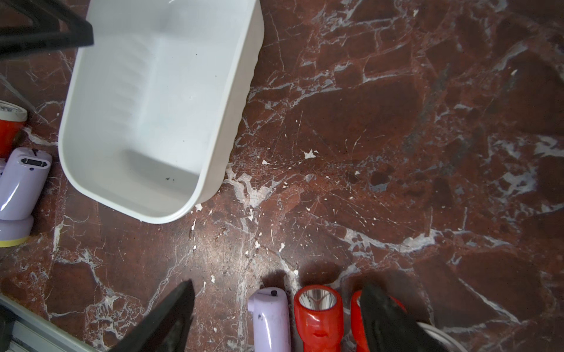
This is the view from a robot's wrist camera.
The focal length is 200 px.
Measured in 3D, the distance from the point at x=257, y=304 to the point at x=53, y=285 is 31.2 cm.
The nearer to the camera, of the point at x=184, y=317 and the point at x=423, y=209, is the point at x=184, y=317.
The distance between the lens and the point at x=257, y=304 is 19.5 cm.
Relative to the camera, the point at x=344, y=113 sits at a depth of 21.0 cm.
The point at x=423, y=243 is at a depth of 19.5 cm.
The camera depth at the point at x=173, y=73 is 24.5 cm.
The segment joining the point at x=184, y=317 and the point at x=423, y=209 has a length of 21.7 cm.
The straight-line distance between the point at x=423, y=243 and the point at x=344, y=113 is 14.4 cm.
